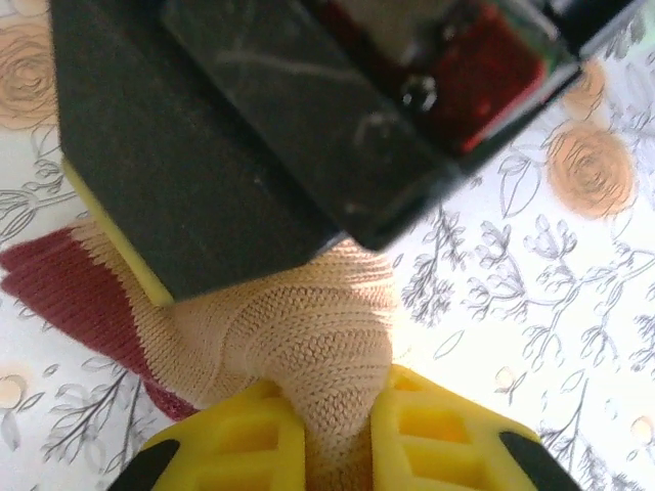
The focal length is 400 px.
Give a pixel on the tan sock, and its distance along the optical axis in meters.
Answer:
(318, 348), 0.072 meters

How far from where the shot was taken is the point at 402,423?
0.232ft

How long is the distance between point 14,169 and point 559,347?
18.7 centimetres

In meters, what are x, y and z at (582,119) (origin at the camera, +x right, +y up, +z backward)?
(0.102, 0.052, -0.160)

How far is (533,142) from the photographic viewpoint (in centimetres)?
15.4

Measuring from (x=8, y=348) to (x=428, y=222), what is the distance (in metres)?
0.133

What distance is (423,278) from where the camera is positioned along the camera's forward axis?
0.136 m

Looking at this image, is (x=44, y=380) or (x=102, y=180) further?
(x=44, y=380)

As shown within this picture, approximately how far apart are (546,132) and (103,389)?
0.178 metres

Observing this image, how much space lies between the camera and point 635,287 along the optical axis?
0.491 feet

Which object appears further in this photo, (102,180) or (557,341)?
(557,341)

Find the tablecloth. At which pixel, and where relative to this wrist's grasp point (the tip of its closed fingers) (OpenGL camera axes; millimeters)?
(481,338), offset (49, 3, -41)

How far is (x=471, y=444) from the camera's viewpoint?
61 mm

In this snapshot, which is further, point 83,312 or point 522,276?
point 522,276

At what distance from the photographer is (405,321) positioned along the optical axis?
13.1 centimetres

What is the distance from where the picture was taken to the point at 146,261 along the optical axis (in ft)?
0.228

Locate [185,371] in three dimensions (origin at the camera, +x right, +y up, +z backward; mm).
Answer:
(-35, -30, -96)

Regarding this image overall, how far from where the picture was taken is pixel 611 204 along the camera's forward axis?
0.509ft
